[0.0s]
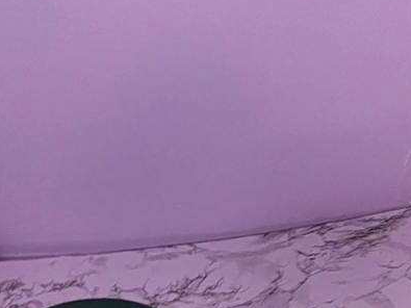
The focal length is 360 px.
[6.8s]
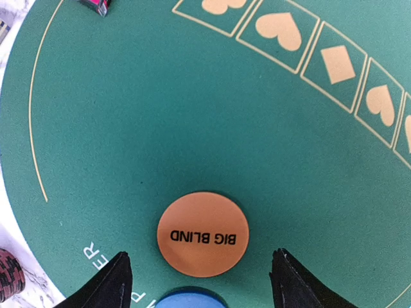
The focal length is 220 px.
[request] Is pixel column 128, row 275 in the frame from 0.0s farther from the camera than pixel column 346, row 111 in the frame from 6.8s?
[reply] Yes.
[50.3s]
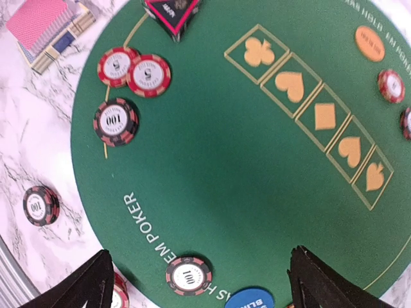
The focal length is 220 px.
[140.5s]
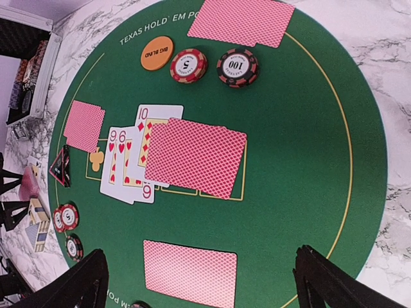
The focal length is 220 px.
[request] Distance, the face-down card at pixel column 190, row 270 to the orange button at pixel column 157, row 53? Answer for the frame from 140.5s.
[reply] 254 mm.
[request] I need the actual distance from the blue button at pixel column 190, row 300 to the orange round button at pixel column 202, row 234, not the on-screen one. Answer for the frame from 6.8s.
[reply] 44 mm.
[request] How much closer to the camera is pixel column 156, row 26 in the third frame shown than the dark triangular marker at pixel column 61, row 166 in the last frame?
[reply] 108 mm.
